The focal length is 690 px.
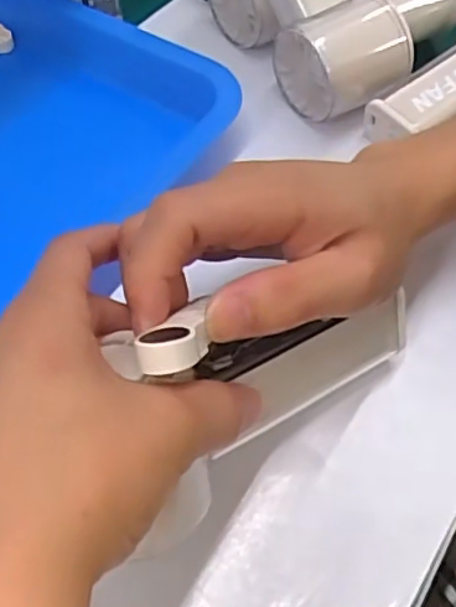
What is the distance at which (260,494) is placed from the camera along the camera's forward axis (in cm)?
27.7

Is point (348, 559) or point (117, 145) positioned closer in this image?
point (348, 559)

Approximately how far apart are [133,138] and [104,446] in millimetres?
252

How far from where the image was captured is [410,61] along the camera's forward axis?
14.91 inches

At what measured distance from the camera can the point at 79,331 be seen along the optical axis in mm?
201

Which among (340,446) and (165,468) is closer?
(165,468)

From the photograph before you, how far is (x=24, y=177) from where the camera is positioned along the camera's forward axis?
39.6cm

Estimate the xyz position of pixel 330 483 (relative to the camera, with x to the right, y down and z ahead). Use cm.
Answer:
(4.0, 6.9, 28.0)

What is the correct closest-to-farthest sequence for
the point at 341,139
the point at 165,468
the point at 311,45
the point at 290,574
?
the point at 165,468 < the point at 290,574 < the point at 311,45 < the point at 341,139

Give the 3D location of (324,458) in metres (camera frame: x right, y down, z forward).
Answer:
(0.038, 0.061, 0.284)

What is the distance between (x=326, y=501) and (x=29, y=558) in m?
0.152

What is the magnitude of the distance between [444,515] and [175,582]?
104 mm

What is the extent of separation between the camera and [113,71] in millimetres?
391

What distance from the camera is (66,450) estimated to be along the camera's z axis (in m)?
0.169

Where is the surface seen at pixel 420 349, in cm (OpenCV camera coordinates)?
(8.5, 1.9, 31.1)

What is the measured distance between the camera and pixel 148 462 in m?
0.182

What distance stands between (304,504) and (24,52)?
0.314 meters

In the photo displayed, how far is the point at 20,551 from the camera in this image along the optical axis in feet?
0.488

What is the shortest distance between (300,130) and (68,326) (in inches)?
9.18

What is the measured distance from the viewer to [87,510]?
0.162 meters

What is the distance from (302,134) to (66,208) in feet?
0.470

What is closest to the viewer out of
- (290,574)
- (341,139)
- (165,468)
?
(165,468)

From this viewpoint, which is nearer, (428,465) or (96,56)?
(428,465)
